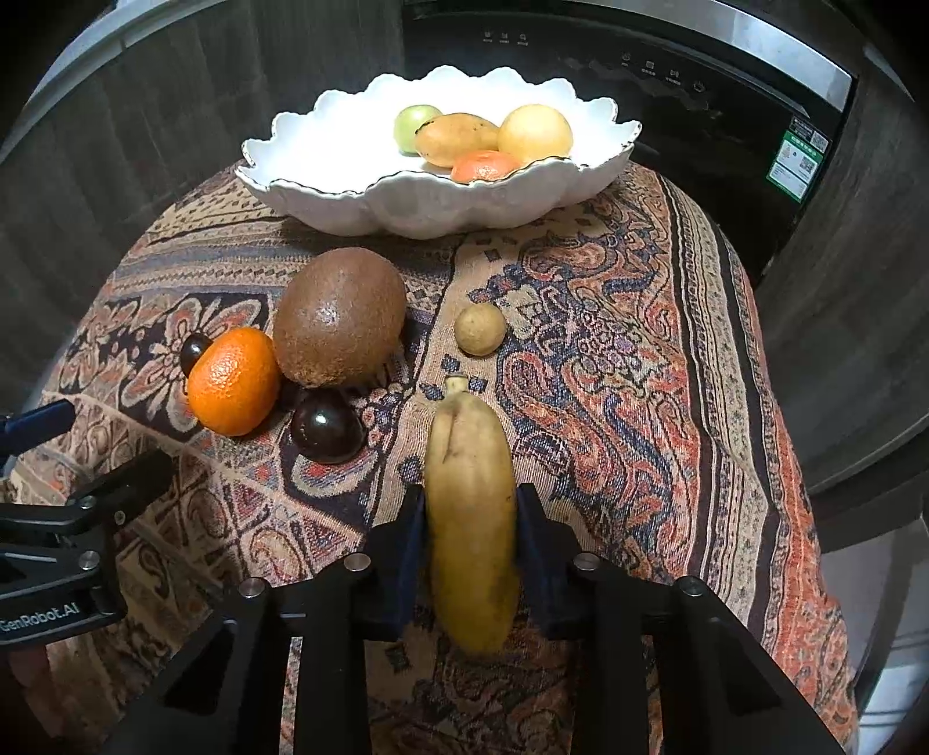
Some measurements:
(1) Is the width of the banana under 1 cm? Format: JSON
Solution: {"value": false}
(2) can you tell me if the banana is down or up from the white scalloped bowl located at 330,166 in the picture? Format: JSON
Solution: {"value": "down"}
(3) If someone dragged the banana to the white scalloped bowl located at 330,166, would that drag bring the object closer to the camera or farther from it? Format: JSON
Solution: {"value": "farther"}
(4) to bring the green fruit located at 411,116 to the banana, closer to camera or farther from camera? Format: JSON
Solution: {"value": "closer"}
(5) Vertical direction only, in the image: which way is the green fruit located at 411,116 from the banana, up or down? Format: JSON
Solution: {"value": "up"}
